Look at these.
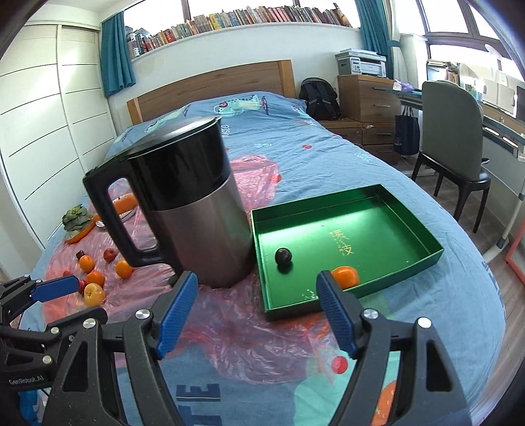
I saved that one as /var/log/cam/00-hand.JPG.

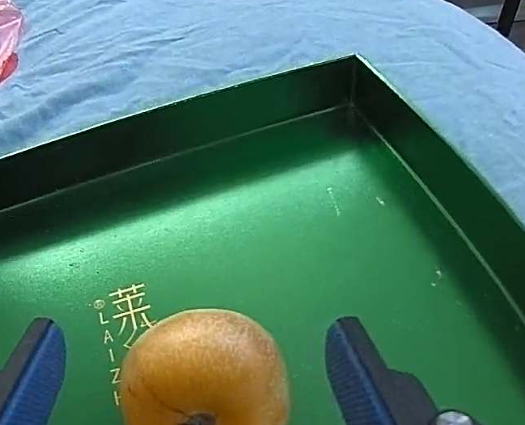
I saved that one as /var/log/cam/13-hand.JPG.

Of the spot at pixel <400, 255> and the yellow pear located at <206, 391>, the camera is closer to the yellow pear located at <206, 391>.
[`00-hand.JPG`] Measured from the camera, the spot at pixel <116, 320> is 10.0 inches away.
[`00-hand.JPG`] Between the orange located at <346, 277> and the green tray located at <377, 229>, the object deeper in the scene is the green tray.
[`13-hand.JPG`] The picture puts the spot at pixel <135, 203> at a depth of 9.3 inches.
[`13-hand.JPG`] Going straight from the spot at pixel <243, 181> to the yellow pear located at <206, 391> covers 5.3 inches.
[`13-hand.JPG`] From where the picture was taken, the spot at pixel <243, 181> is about 9.5 inches away.
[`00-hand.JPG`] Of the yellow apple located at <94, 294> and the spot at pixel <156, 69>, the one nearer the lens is the yellow apple located at <94, 294>.
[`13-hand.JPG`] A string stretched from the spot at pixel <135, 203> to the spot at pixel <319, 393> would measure 5.0 inches.
